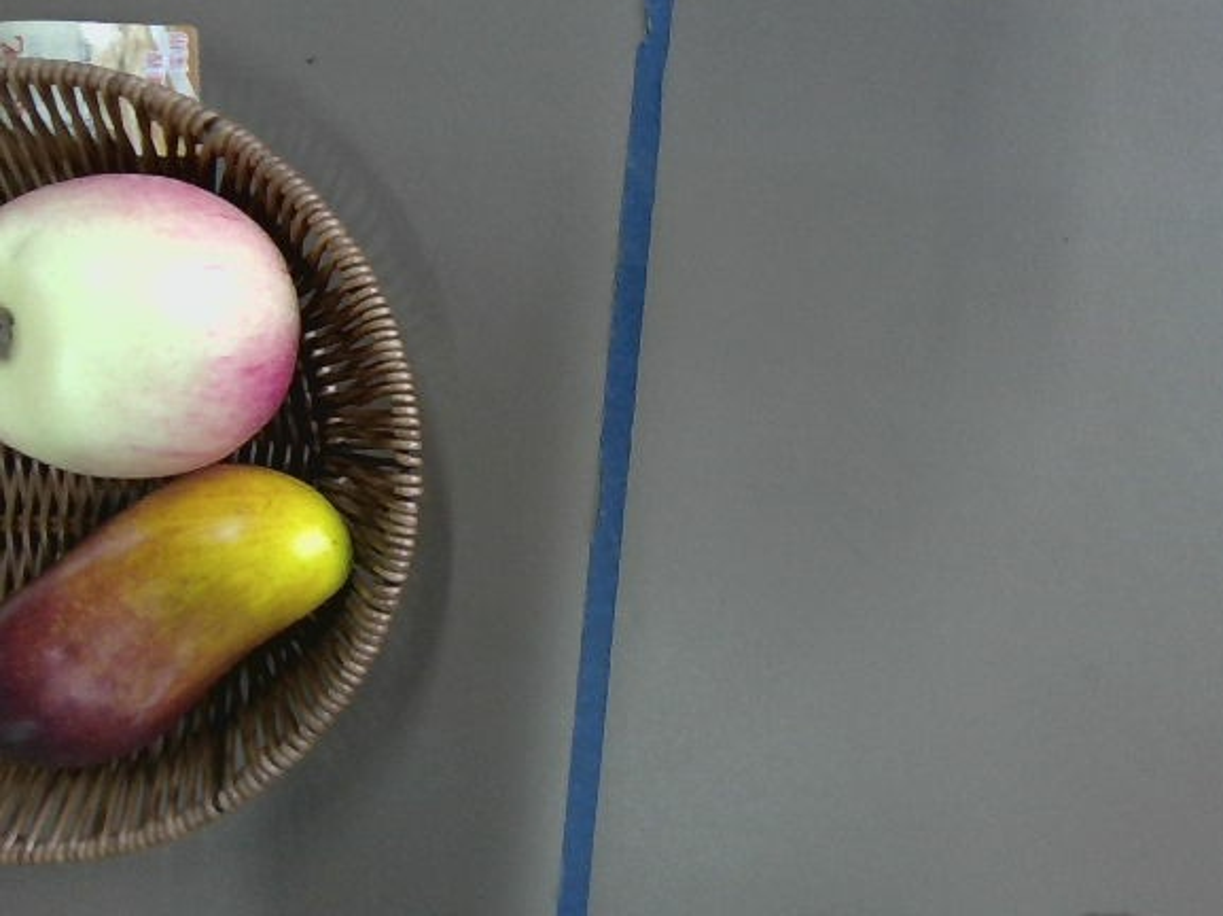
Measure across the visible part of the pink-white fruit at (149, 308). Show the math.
Physical span ≈ 7.9 cm
Opposite edges: (149, 177), (149, 476)
Span in pixels = 476 - 177 = 299 px
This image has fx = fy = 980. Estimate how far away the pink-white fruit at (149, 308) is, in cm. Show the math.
Distance = focal length × physical span / span in pixels = 980 × 7.9 / 299 = 25.9 cm
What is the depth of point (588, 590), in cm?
32.1
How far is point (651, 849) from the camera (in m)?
0.32
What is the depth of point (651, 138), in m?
0.31
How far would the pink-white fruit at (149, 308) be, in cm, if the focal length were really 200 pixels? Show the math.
Distance = focal length × physical span / span in pixels = 200 × 7.9 / 299 = 5.3 cm
